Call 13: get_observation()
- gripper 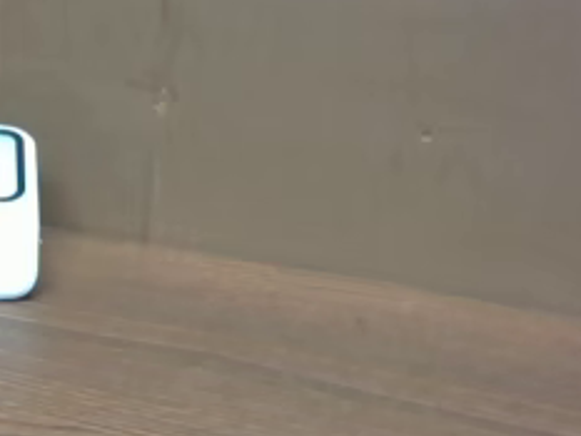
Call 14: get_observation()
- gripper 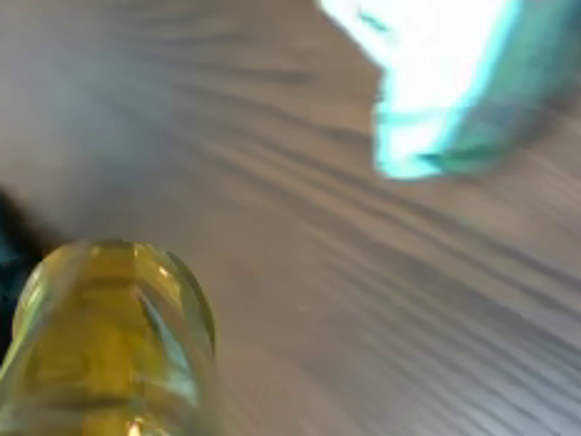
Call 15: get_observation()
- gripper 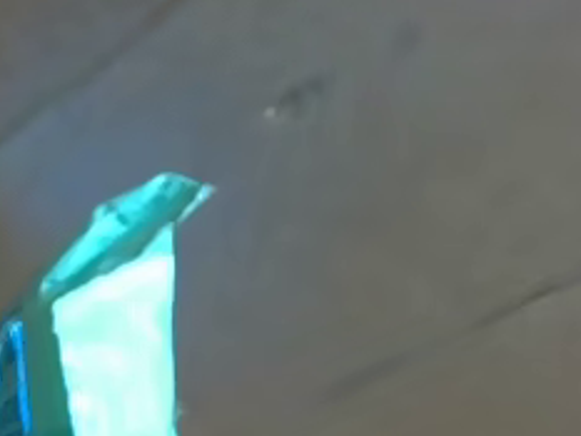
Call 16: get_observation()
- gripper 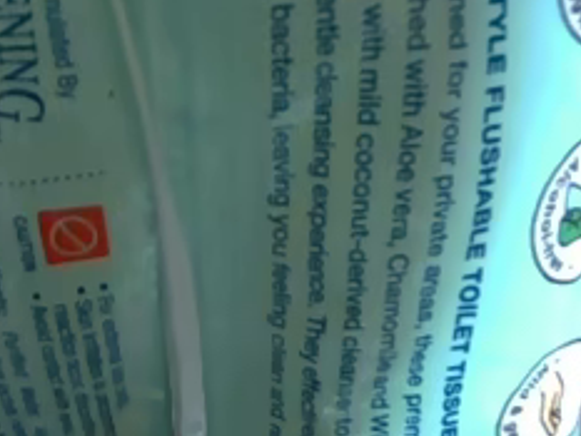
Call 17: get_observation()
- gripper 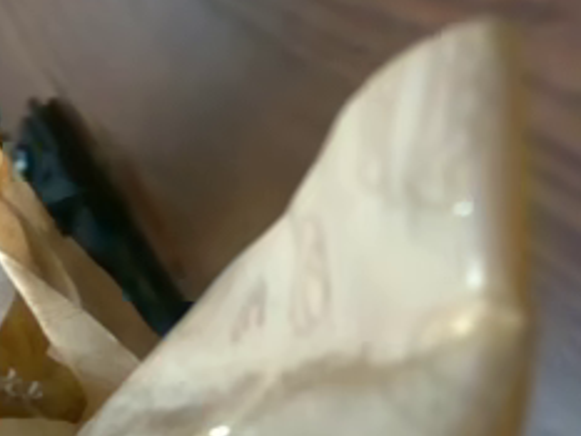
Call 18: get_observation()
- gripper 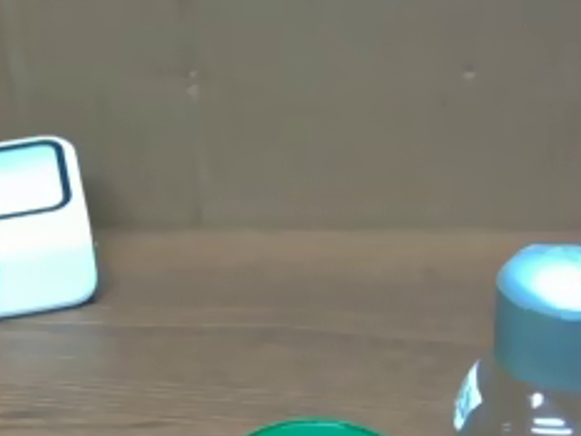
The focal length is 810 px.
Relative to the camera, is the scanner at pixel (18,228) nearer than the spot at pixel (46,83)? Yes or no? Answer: yes
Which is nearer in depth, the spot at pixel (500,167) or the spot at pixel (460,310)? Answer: the spot at pixel (460,310)
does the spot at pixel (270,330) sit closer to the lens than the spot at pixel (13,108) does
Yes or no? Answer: yes
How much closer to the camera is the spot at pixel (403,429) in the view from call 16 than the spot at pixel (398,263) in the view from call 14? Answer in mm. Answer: 264 mm
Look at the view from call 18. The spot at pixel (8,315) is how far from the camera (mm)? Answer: about 520 mm
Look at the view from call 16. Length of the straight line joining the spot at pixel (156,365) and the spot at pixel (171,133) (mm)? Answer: about 26 mm
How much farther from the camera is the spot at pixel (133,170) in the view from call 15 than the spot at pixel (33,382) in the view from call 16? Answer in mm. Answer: 179 mm
